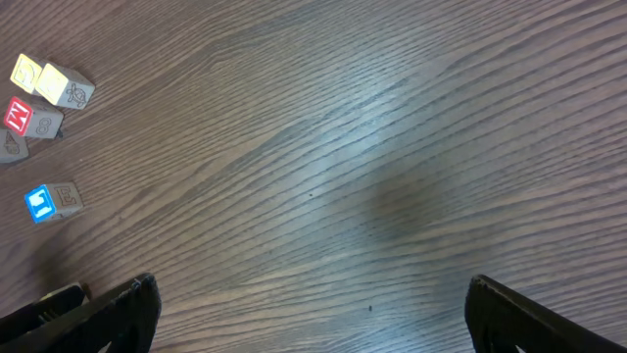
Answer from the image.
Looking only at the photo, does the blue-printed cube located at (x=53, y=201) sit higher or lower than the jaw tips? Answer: Higher.
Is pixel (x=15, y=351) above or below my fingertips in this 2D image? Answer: Below.
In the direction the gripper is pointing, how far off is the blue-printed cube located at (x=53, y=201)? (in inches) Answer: Roughly 7.7 inches.
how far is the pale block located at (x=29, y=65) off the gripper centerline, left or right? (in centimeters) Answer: Left: 27.2 centimeters.
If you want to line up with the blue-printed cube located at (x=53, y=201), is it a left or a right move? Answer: Left.
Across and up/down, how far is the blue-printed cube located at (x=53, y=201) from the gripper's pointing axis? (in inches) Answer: Left: 9.9 inches, then down: 3.1 inches.
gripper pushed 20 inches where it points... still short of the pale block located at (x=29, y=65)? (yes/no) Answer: No.
